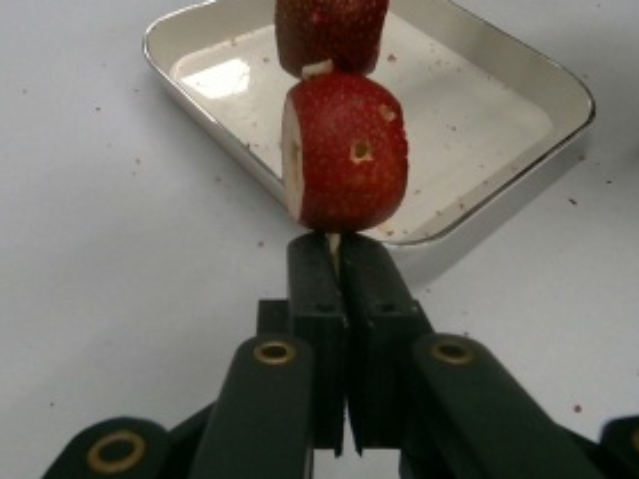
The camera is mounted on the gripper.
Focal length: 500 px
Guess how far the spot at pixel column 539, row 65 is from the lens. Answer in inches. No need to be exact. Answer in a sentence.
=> In this image, the depth of the spot at pixel column 539, row 65 is roughly 9 in.
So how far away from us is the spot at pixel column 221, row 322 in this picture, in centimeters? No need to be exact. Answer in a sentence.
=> From the lens, the spot at pixel column 221, row 322 is about 15 cm away.
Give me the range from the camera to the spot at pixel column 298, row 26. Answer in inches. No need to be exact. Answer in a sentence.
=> The spot at pixel column 298, row 26 is at a depth of 4 in.
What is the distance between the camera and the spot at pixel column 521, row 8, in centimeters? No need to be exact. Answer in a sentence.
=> Along the camera's viewing axis, the spot at pixel column 521, row 8 is 30 cm out.
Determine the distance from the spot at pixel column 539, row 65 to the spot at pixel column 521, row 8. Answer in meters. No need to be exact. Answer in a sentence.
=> The vector from the spot at pixel column 539, row 65 to the spot at pixel column 521, row 8 has a length of 0.09 m.
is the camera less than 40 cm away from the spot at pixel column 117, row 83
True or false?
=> true
